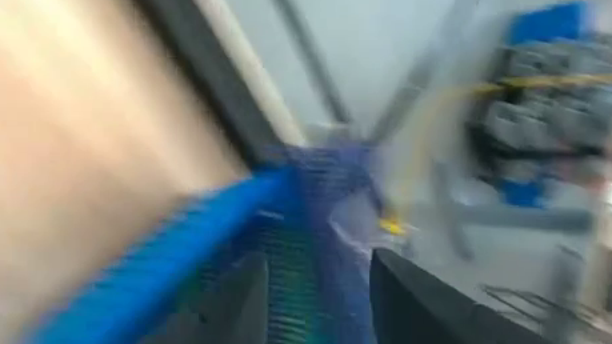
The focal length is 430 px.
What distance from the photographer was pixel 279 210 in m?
0.151

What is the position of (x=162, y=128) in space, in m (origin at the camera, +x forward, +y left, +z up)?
(0.177, 0.060, 0.018)

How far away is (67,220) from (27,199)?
0.015 meters

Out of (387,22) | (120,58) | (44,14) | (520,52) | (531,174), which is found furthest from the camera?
(520,52)

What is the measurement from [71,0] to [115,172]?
2.47 inches

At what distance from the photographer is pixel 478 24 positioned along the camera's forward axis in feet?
9.004

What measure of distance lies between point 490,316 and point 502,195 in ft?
10.212

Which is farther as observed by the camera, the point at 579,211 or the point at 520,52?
the point at 520,52

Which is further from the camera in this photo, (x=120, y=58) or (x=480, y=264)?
(x=480, y=264)

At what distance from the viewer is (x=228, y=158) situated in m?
0.204

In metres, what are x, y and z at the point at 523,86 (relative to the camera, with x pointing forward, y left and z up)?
(2.620, -1.257, 0.496)

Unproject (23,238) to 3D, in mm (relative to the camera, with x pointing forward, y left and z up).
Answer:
(137, 94, -22)

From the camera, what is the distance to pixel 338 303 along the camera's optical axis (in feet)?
0.533

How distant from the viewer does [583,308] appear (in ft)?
4.474

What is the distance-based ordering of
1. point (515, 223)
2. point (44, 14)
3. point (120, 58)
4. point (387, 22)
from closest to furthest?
1. point (44, 14)
2. point (120, 58)
3. point (387, 22)
4. point (515, 223)

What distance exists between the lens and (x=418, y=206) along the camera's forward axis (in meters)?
2.183

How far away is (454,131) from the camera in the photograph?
8.196ft

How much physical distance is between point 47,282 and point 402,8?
7.006 feet

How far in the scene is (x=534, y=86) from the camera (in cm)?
255.8

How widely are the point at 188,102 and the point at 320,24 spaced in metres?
1.501

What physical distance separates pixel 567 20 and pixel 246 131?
3.463 metres

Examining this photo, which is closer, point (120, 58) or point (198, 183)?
point (120, 58)

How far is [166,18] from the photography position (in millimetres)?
169
